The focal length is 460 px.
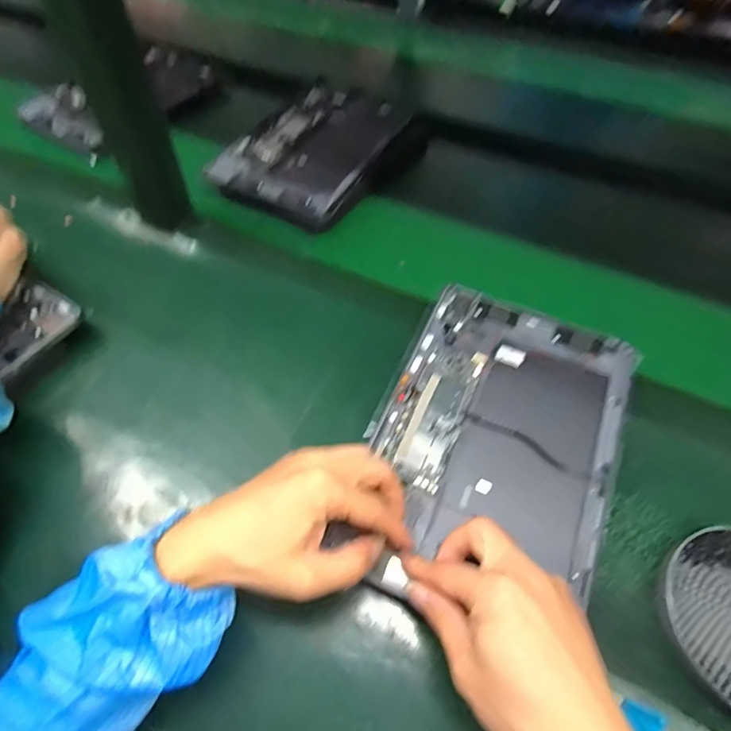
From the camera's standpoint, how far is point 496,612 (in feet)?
0.736

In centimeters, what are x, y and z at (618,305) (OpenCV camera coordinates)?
(28.2, -6.7, 51.8)

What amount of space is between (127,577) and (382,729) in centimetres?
17.5

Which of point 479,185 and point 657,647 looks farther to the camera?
point 479,185

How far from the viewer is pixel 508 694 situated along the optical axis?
212mm

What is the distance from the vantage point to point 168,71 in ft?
2.396

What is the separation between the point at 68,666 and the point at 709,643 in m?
0.371

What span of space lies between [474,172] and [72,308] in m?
0.560

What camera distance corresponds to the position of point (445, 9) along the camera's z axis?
854mm

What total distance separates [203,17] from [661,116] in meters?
1.108

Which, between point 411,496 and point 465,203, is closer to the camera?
point 411,496

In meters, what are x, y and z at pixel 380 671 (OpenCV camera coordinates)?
(0.009, 0.193, 0.293)

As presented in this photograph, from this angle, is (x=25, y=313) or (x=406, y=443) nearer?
(x=406, y=443)

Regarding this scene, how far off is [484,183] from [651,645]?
2.015 ft

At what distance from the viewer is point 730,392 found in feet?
1.472

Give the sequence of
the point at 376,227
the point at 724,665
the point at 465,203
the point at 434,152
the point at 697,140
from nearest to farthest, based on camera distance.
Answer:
the point at 724,665, the point at 376,227, the point at 434,152, the point at 465,203, the point at 697,140

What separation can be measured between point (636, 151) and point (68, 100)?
3.282 ft

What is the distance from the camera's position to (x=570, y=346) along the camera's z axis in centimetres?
39.1

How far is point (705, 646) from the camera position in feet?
0.952

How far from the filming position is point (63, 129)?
23.68 inches

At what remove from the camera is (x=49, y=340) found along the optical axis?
0.405 m

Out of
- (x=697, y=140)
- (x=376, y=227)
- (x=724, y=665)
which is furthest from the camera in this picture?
(x=697, y=140)

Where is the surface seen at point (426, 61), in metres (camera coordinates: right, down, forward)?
(0.118, -0.590, 0.902)
